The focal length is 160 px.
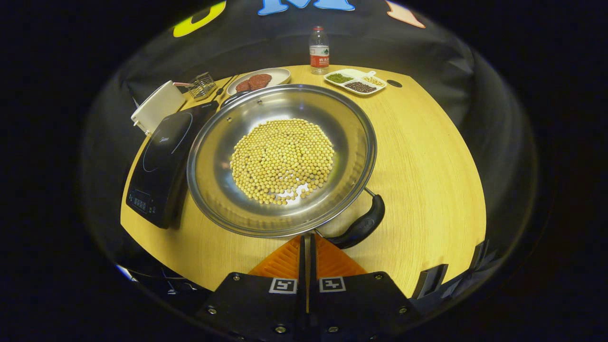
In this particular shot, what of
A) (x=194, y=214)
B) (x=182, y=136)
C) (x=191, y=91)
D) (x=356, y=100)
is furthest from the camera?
(x=191, y=91)

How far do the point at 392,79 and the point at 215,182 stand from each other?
617 mm

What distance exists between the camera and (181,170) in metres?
0.216

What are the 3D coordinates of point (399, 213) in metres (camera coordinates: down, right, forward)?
(0.065, 0.138, 0.183)

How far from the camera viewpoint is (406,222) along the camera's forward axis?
17.5cm

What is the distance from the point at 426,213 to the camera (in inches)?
6.84

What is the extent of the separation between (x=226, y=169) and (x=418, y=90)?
62.6 cm

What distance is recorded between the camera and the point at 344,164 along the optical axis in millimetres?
199

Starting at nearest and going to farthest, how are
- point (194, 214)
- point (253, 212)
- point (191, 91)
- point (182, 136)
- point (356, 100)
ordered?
point (253, 212) < point (194, 214) < point (182, 136) < point (356, 100) < point (191, 91)

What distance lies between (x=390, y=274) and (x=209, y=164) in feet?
1.070

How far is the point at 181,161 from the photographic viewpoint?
21.7cm

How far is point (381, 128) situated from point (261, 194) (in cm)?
25.9

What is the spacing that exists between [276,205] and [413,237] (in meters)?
0.206

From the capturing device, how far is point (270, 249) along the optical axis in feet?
0.589

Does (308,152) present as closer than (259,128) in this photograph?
Yes

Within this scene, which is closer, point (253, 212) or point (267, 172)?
point (253, 212)

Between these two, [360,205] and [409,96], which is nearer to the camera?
[360,205]

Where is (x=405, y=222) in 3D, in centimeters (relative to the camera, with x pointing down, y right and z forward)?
(7.8, 14.6, 17.5)

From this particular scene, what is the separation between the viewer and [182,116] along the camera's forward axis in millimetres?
277

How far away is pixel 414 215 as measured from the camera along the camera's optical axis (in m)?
0.177

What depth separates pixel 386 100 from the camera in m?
0.307

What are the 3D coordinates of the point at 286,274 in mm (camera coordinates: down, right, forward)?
(75, -12, 80)

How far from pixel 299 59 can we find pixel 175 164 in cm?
58.9
